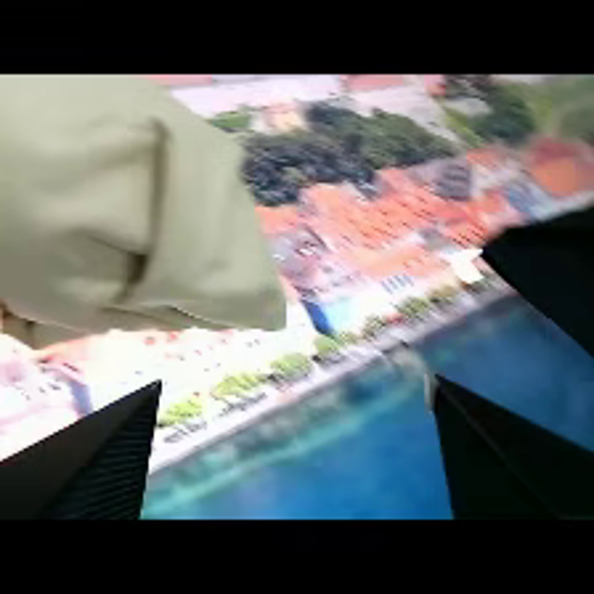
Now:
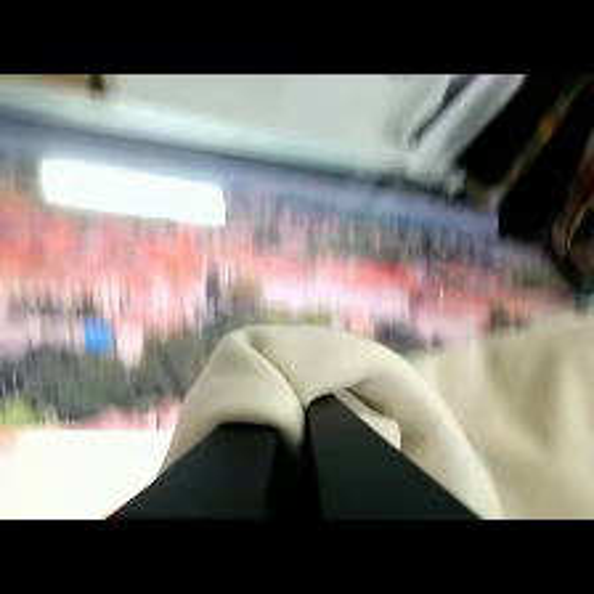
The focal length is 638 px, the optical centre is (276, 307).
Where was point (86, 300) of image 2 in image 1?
out of view
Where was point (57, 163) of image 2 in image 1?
out of view
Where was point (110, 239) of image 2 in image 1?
out of view
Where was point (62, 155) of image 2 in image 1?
out of view
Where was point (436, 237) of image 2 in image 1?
out of view
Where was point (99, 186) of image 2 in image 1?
out of view
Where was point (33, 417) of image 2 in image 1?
out of view
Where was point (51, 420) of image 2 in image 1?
out of view
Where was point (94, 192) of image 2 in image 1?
out of view
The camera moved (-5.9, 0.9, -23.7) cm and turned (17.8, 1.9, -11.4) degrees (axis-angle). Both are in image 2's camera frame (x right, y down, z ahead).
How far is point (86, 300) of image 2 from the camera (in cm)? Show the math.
Same point in image 1: out of view, so can't triangulate
Depth: about 76.3 cm
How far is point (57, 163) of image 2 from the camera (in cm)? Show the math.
Same point in image 1: out of view, so can't triangulate
Depth: about 88.5 cm
